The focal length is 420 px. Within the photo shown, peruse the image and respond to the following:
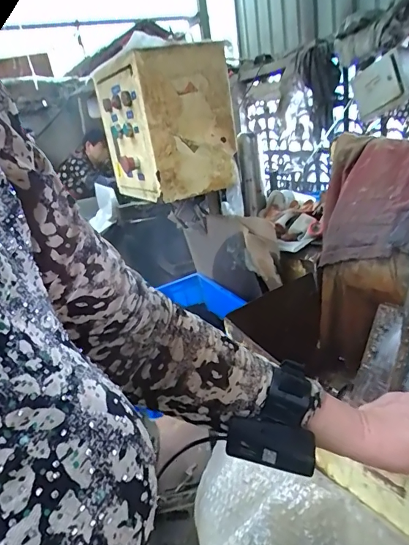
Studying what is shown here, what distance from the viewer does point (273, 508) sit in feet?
1.657

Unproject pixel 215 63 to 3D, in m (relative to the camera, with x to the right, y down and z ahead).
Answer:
(0.023, -0.421, 0.835)

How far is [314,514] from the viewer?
1.577 feet

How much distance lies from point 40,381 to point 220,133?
795mm

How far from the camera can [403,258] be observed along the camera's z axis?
0.618 m

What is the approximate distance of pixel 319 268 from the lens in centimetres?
79.4

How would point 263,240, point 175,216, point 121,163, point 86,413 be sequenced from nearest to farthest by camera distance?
1. point 86,413
2. point 263,240
3. point 121,163
4. point 175,216

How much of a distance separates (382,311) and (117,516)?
1.933 ft

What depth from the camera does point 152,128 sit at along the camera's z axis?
804 mm

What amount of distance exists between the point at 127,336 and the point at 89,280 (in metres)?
0.068

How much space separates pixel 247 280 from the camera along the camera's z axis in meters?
1.001

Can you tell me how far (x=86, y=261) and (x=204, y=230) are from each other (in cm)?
82.4

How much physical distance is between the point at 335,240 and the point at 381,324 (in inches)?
6.36

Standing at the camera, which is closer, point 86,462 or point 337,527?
point 86,462

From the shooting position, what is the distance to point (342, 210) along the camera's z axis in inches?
29.38

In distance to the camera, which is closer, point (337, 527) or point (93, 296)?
point (93, 296)

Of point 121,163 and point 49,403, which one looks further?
point 121,163

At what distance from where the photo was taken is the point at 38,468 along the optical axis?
0.524 ft

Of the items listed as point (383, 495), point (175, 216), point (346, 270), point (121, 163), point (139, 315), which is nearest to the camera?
point (139, 315)

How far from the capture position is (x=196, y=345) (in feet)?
1.163

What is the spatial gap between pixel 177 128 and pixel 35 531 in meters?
0.779

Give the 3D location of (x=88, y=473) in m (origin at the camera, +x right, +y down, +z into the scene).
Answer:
(-0.048, 0.083, 0.171)

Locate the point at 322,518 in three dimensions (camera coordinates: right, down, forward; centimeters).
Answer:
(13.6, 28.3, 47.7)
